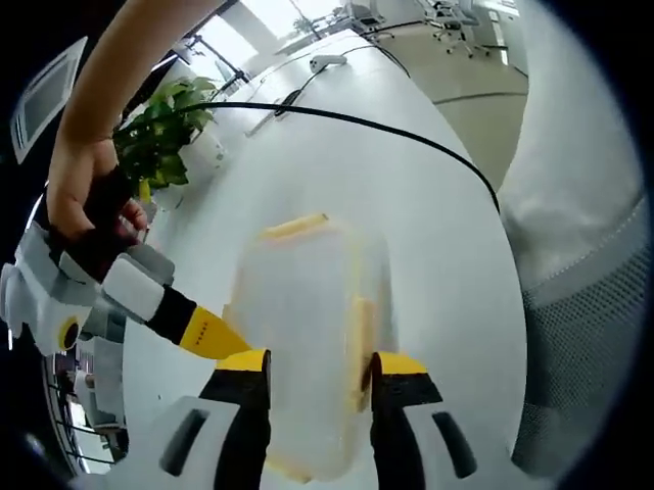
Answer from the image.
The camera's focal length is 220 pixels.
<question>Out of the surface at (482, 154) and the surface at (459, 156), which is closer in?</question>
<answer>From the camera's viewpoint, the closer of the surface at (482, 154) and the surface at (459, 156) is the surface at (459, 156).</answer>
<question>Out of the surface at (273, 279) and the surface at (415, 189), which is closer in?</question>
<answer>From the camera's viewpoint, the closer of the surface at (273, 279) and the surface at (415, 189) is the surface at (415, 189).</answer>
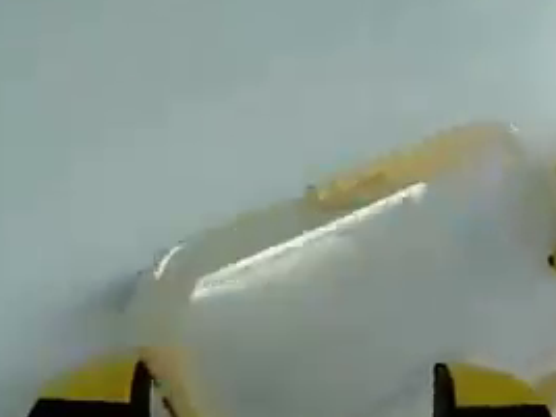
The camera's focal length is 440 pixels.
<question>Out of the round white worktop at (57, 23) and the surface at (391, 65), which is closer in?</question>
<answer>From the camera's viewpoint, the closer of the round white worktop at (57, 23) and the surface at (391, 65) is the round white worktop at (57, 23).</answer>
<question>Out of the surface at (324, 262) and the surface at (461, 133), which is closer in?</question>
<answer>From the camera's viewpoint, the closer of the surface at (324, 262) and the surface at (461, 133) is the surface at (324, 262).</answer>
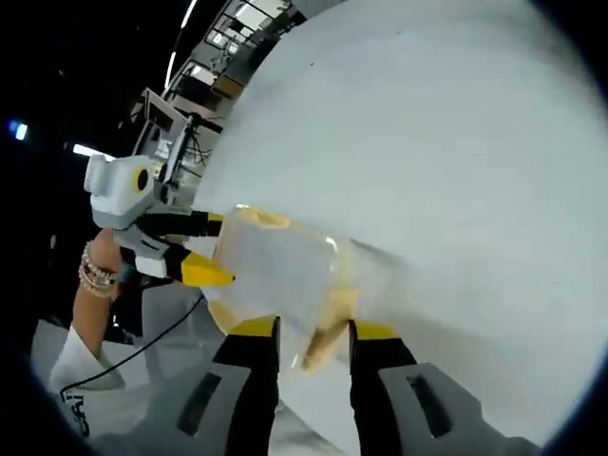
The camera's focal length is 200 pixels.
<question>Out of the yellow latch at (324, 332) and the surface at (232, 85), which is closer in?</question>
<answer>From the camera's viewpoint, the closer of the yellow latch at (324, 332) and the surface at (232, 85) is the yellow latch at (324, 332).</answer>
<question>Out of the surface at (428, 124) and the surface at (319, 215), which is closer in?</question>
<answer>From the camera's viewpoint, the closer of the surface at (428, 124) and the surface at (319, 215) is the surface at (428, 124).</answer>
